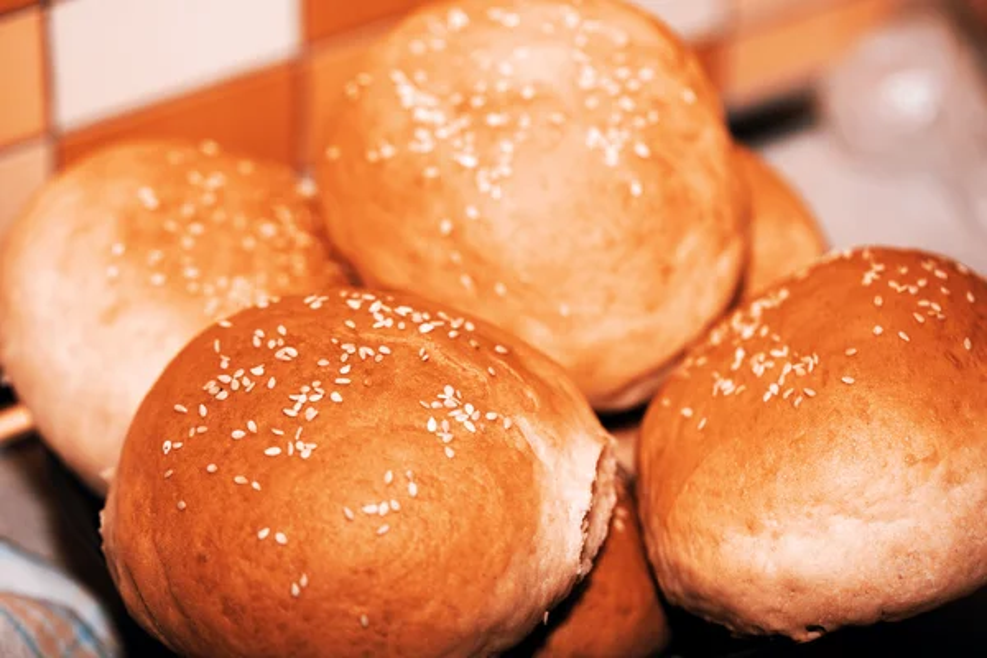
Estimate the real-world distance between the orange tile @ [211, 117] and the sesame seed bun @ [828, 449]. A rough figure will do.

~0.26 metres

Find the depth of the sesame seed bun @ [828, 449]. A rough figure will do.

Roughly 0.51 metres.

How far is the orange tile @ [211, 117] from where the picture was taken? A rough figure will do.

Depth: 0.66 metres.

